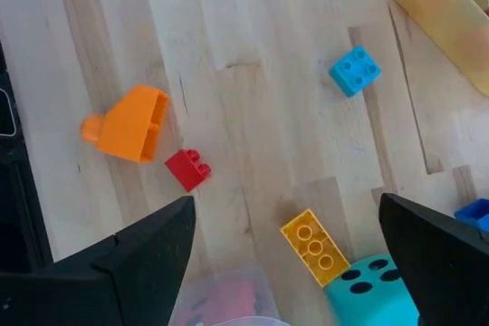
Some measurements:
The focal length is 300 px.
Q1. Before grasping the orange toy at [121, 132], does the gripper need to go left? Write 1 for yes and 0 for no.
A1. 1

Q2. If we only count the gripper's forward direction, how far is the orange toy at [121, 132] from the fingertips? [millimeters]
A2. about 140mm

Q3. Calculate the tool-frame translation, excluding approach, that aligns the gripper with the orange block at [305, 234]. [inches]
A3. right by 0.9in, down by 3.8in

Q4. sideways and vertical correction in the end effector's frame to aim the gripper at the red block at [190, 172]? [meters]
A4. left by 0.074m, down by 0.039m

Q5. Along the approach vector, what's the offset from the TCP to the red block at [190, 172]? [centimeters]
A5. about 13.1cm

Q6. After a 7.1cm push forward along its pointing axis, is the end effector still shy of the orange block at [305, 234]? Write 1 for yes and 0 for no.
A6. 1

